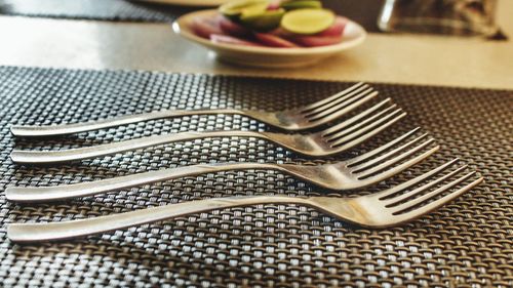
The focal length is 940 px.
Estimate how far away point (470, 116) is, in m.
0.58
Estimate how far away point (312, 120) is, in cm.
56.1
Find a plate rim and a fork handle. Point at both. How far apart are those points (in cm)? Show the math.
Plate rim: pixel (264, 50), depth ≈ 64.1 cm
Fork handle: pixel (134, 218), depth ≈ 44.0 cm
Gap in the image plane ≈ 11.6 cm
Depth gap = 64.1 - 44.0 = 20.1 cm
Straight-line distance = √(gap in the image plane² + depth gap²) = √(11.6² + 20.1²) = 23.2 cm
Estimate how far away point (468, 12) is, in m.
0.86
